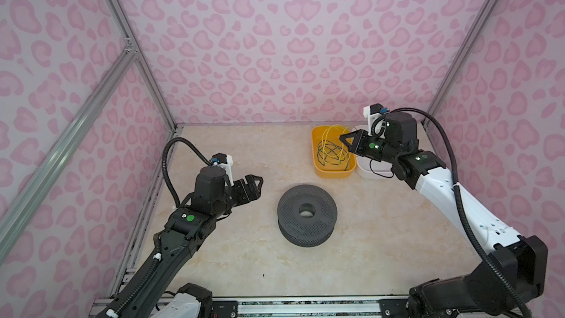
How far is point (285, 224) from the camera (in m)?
0.86
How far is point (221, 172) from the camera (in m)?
0.60
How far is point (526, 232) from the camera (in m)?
0.77
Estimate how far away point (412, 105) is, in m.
1.21
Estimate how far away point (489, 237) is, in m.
0.43
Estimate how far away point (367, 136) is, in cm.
70.6
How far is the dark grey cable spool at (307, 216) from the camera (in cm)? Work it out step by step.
Real size ≈ 20.3 cm
Endpoints: (276, 216), (338, 216)
Size in pixels = 338 - 276 = 62 px
Focal length ≈ 270 px
Depth = focal length × real size / size in pixels = 270 × 20.3 / 62 = 88.4 cm
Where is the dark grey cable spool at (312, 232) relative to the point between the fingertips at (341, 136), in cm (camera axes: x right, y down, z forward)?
-8.2, 29.7, 4.0
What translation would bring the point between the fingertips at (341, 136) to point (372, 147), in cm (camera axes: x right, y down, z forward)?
5.7, 3.1, -11.4
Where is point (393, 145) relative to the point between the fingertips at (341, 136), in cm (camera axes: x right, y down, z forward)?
9.5, 2.7, -15.0
